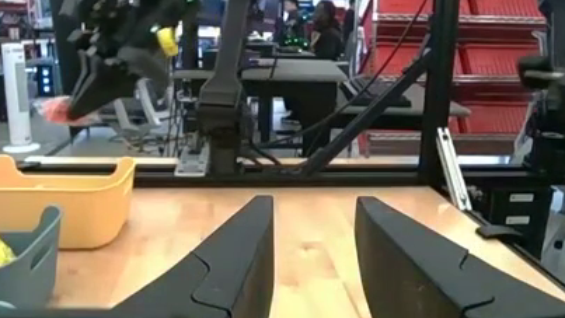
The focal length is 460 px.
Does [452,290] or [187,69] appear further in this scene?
[187,69]

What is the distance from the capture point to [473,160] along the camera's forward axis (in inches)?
36.08

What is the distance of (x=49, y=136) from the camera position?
374.3 centimetres

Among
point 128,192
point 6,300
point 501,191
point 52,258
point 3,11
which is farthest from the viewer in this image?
point 3,11

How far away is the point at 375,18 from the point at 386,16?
6.8 cm

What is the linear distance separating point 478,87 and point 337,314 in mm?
2947

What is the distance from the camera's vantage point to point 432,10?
764 millimetres

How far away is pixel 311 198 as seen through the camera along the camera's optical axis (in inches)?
29.11

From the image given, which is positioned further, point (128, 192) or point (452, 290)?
point (128, 192)

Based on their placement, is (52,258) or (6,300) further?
(52,258)

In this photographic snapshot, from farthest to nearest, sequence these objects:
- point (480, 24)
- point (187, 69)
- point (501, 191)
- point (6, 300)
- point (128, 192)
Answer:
1. point (480, 24)
2. point (187, 69)
3. point (501, 191)
4. point (128, 192)
5. point (6, 300)

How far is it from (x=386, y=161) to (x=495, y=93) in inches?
99.12

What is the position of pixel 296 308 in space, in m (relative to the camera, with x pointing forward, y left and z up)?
(0.446, -0.013, -0.144)

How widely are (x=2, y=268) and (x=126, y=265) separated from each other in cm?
17.7

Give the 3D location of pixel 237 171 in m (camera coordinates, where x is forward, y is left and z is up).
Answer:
(0.786, 0.077, -0.021)

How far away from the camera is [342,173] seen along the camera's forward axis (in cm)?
84.3

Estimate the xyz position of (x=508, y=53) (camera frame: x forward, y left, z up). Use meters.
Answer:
(2.958, -1.492, 0.697)

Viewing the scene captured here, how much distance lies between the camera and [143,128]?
312.0 cm

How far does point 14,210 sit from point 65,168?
12.49 inches

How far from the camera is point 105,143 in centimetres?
342.9

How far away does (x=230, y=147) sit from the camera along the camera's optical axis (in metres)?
0.770

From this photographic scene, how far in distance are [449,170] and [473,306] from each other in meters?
0.754

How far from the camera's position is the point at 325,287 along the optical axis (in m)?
0.484
